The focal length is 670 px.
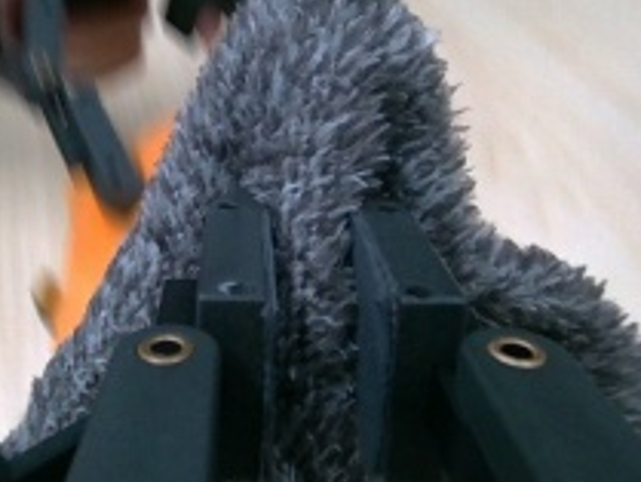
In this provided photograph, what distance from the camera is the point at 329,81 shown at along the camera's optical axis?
10.1 centimetres

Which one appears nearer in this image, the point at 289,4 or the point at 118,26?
the point at 289,4

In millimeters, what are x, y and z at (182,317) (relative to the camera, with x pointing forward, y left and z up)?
(81, 17, -9)

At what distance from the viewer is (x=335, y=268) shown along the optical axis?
0.10 meters

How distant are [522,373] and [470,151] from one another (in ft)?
0.86

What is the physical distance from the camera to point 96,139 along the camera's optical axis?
174 mm

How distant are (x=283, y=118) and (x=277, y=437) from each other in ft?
0.15

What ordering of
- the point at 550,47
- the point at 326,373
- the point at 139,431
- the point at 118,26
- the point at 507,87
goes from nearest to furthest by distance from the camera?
the point at 139,431
the point at 326,373
the point at 118,26
the point at 507,87
the point at 550,47

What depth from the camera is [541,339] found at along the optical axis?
0.08 metres

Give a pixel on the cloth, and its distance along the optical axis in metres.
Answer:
[323,176], 0.100 metres

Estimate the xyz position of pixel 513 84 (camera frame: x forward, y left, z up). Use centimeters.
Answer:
(36.0, -10.0, 8.3)

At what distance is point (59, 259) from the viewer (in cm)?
28.8

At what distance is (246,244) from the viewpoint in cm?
8.6

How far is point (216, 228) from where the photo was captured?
90mm

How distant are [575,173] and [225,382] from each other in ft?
0.89

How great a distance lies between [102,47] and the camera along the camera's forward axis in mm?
236

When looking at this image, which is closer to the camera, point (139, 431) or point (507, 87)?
point (139, 431)

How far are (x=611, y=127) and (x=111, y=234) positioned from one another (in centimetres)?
25.2
